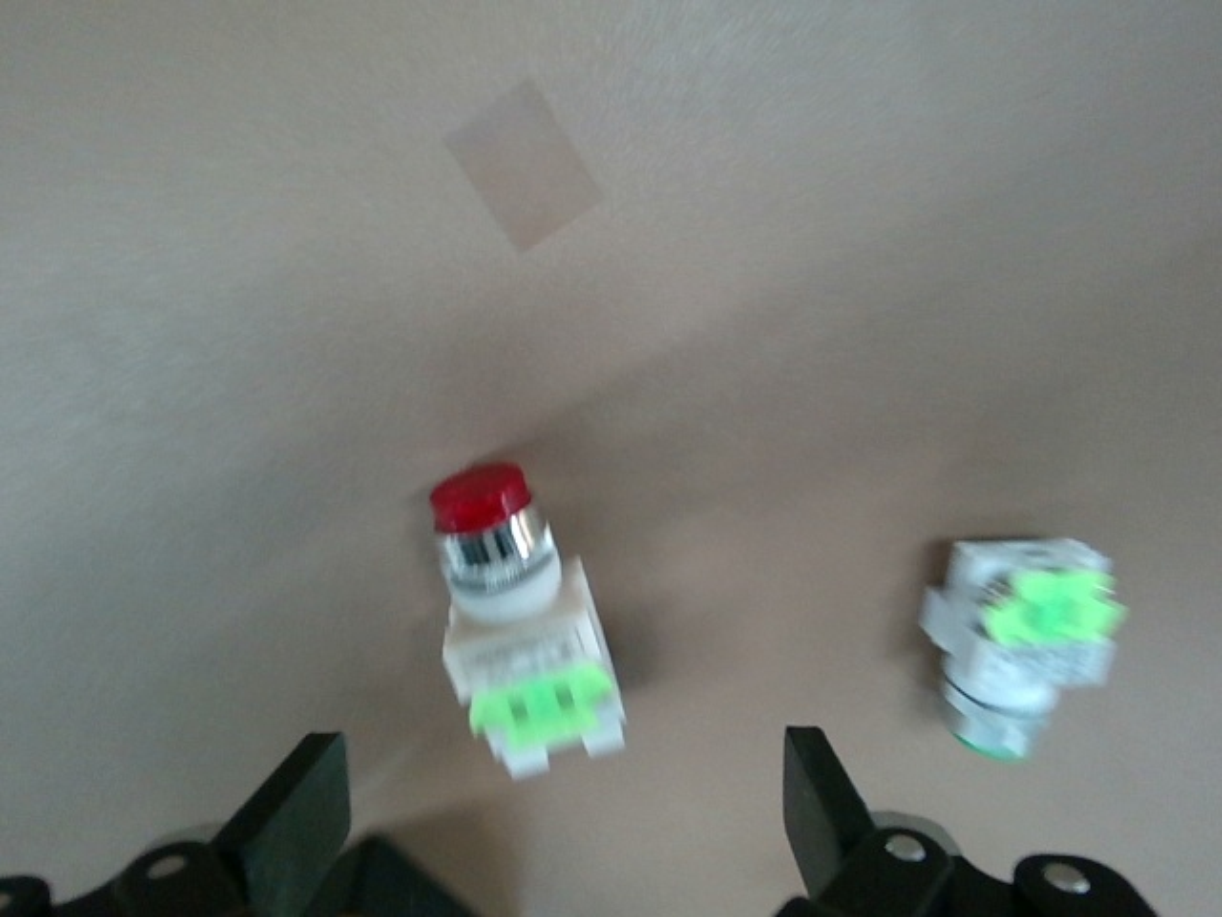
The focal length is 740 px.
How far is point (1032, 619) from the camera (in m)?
0.192
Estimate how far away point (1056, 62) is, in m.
0.171
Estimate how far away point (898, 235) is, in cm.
18.0
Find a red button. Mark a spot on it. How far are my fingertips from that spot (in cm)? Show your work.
Where the fingertips would meet: at (570, 746), depth ≈ 16.4 cm
Red button: at (472, 501), depth ≈ 16.8 cm
Forward = object depth - fingertip depth = 16.8 - 16.4 = 0.4 cm
Right of the fingertips ≈ -2.2 cm
Down from the fingertips ≈ -5.4 cm
Straight-line distance = sqrt(forward^2 + right^2 + down^2) = sqrt(0.4^2 + (-2.2)^2 + (-5.4)^2) = 5.8 cm
